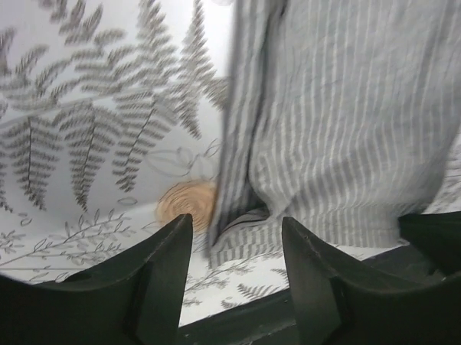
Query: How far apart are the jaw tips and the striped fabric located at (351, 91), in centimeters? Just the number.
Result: 10.2
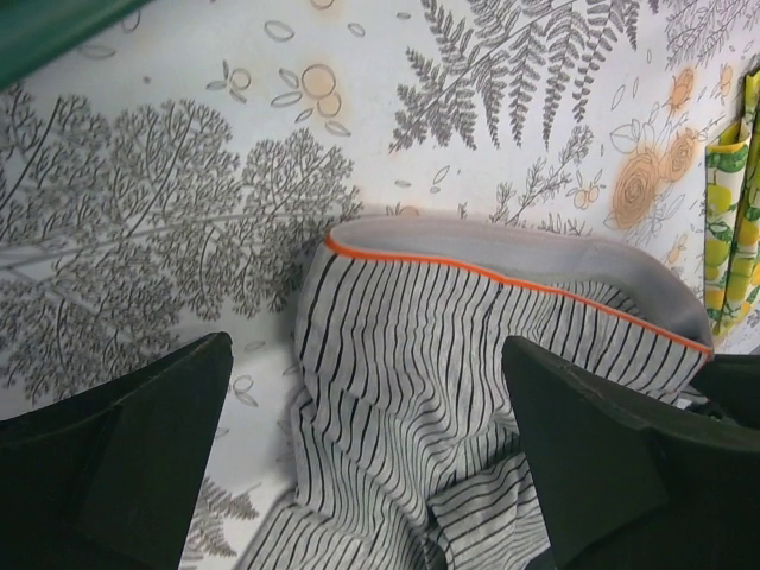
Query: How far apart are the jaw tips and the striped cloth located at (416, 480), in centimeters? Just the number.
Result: 10.8
